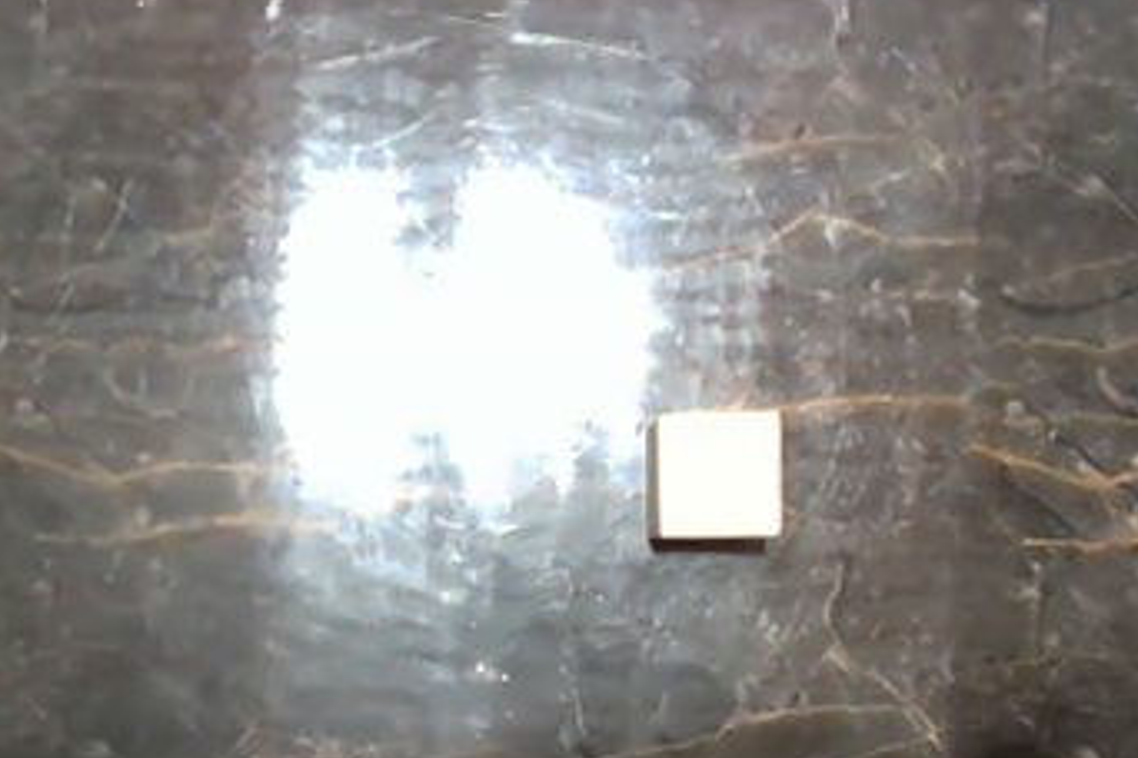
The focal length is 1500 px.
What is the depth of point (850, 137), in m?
0.389
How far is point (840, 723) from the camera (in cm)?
39.2
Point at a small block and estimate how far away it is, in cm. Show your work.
Position in the image: (710, 447)
Endpoints: (650, 477), (780, 477)
Apparent size = 780 - 650 = 130 px
True size ~ 3.1 cm
Distance = focal length * true size / apparent size = 1500 * 3.1 / 130 = 35.8 cm
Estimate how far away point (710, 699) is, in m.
0.393
